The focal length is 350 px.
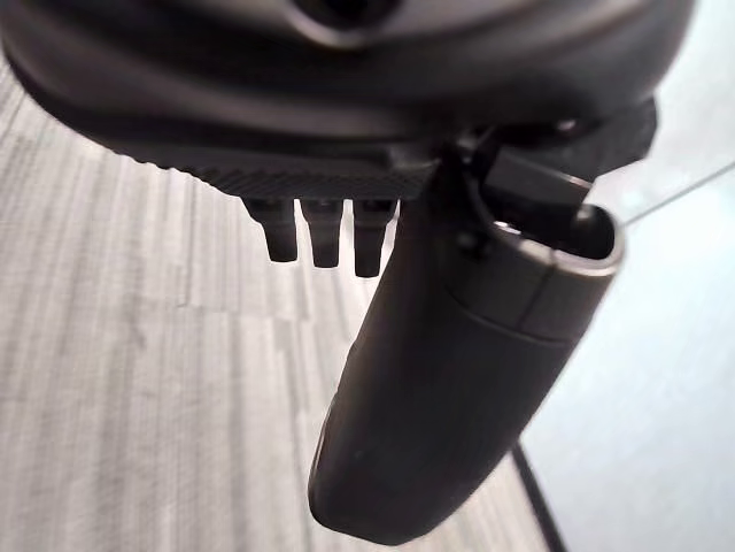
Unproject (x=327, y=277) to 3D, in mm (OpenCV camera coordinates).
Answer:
(-115, -31, 1026)

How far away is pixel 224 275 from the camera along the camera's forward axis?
31.39 inches

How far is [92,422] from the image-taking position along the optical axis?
517mm

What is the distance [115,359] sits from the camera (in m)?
0.576

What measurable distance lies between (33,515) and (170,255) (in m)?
0.470

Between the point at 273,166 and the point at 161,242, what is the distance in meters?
0.795

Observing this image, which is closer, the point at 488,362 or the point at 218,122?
the point at 218,122

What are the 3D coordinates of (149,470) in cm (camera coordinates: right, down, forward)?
(-33.6, 28.3, 53.5)

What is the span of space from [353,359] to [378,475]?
0.112 feet

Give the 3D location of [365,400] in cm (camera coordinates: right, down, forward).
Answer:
(0.0, 3.2, 9.7)

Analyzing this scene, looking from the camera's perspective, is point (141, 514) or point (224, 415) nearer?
point (141, 514)

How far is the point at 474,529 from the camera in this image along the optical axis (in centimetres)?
93.9

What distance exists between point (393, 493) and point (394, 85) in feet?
0.350

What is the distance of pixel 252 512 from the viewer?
1.971ft

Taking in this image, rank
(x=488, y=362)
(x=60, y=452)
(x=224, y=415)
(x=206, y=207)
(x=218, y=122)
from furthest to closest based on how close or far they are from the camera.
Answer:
(x=206, y=207), (x=224, y=415), (x=60, y=452), (x=488, y=362), (x=218, y=122)

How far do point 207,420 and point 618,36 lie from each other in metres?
0.719

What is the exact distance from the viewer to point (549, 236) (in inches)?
2.50

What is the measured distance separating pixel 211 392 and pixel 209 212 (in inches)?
17.57

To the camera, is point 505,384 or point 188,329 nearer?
point 505,384

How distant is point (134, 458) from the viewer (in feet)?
1.741

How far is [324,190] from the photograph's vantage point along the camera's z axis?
0.074 m

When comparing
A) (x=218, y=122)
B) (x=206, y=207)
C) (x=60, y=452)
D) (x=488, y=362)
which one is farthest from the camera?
(x=206, y=207)

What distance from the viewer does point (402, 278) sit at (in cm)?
8.0
